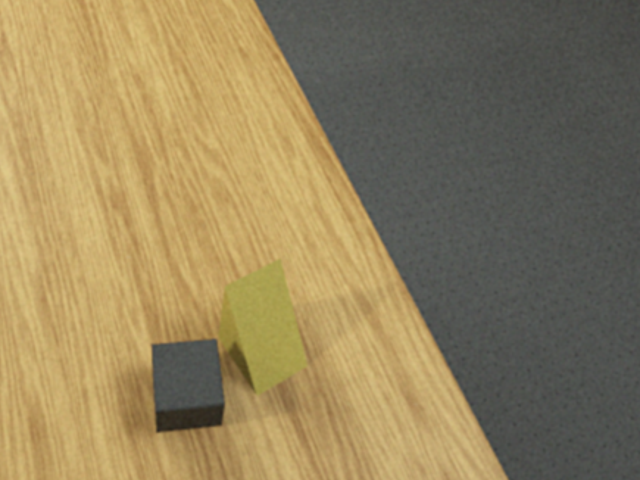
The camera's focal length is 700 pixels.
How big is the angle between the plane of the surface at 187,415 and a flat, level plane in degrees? 89 degrees
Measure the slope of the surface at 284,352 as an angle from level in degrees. 55 degrees
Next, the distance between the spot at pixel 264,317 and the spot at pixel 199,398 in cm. 6.8 centimetres
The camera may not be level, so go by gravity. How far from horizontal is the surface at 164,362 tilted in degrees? 0 degrees
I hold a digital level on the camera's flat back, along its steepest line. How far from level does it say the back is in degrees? 36 degrees
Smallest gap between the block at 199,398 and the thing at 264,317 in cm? 1.2 centimetres
